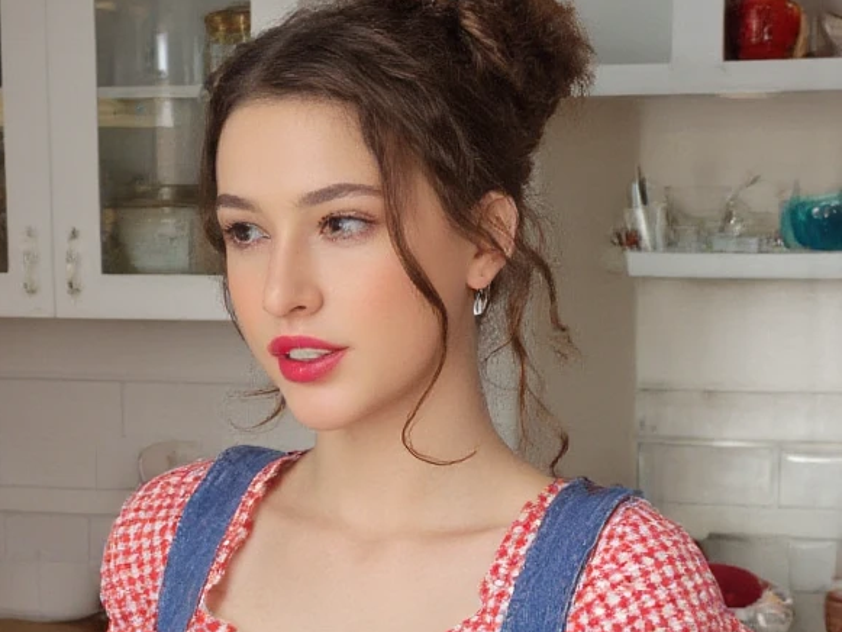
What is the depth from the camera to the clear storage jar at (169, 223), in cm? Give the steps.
Opposite edges: (108, 239), (208, 240)
Real span across the line of sight ≈ 15.5 cm
Apparent span = √((208 − 108)² + (240 − 239)²) = 100 px
Focal length ≈ 1790 px
Distance = focal length × real span / apparent span = 1790 × 15.5 / 100 = 277.4 cm
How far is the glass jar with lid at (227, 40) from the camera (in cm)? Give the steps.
Opposite edges: (208, 13), (209, 80)
Real span across the line of sight ≈ 10.2 cm
Apparent span = √((209 − 208)² + (80 − 13)²) = 67 px
Distance = focal length × real span / apparent span = 1790 × 10.2 / 67 = 272.5 cm
